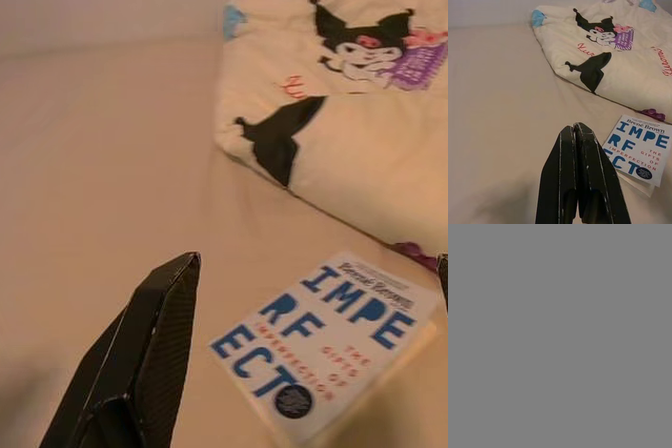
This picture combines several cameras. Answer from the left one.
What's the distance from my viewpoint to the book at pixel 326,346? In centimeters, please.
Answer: 40.3 cm
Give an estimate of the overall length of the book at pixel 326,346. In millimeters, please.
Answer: 190 mm
